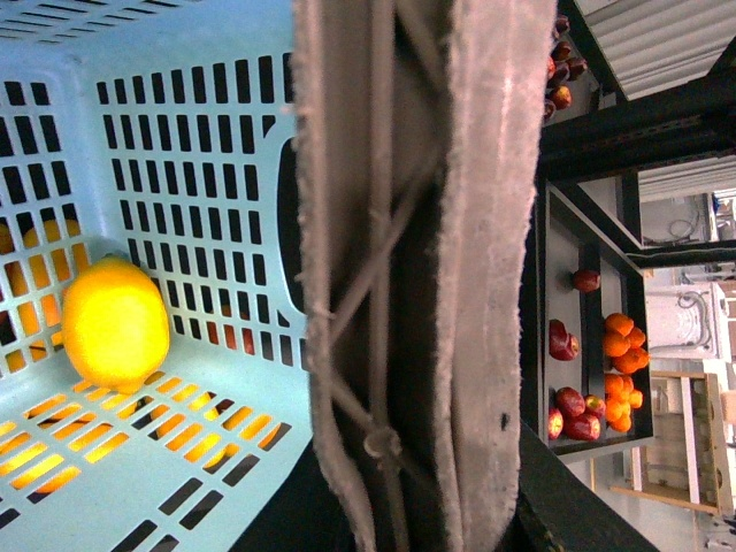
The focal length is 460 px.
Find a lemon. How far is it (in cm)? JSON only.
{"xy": [116, 326], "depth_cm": 29.5}
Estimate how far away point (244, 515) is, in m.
0.062
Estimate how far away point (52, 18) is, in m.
0.227
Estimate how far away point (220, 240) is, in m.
0.297
